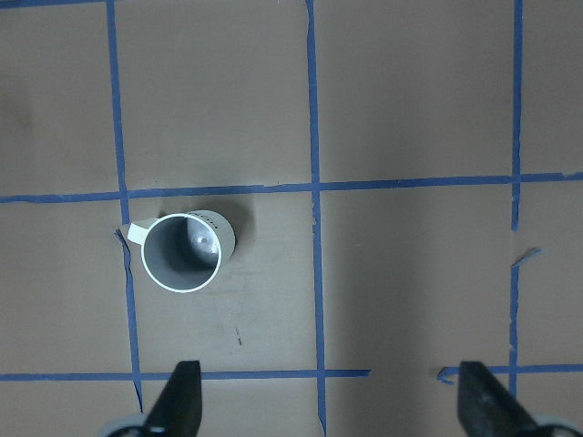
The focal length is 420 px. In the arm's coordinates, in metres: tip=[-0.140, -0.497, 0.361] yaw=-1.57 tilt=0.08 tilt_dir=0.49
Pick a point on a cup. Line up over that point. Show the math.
Cup: at (187, 246)
Spot straight below the gripper: (317, 252)
Gap right in the picture ≈ -0.164 m
Gap up in the picture ≈ 0.011 m
Picture right, in the arm's axes = (cos(yaw), sin(yaw)) = (cos(-1.57), sin(-1.57)) = (0.001, -1.000)
Picture up, in the arm's axes = (-sin(yaw), cos(yaw)) = (1.000, 0.001)
Move = gap right * picture right + gap up * picture up = -0.164 * (0.001, -1.000) + 0.011 * (1.000, 0.001) = (0.011, 0.164) m
Goal = tip + move = (-0.140, -0.497) + (0.011, 0.164) = (-0.129, -0.333) m
Length of the move = sqrt(0.011^2 + 0.164^2) = 0.164 m
Lined up before moving (within 0.02 m)? 0.164 >= 0.02, so no
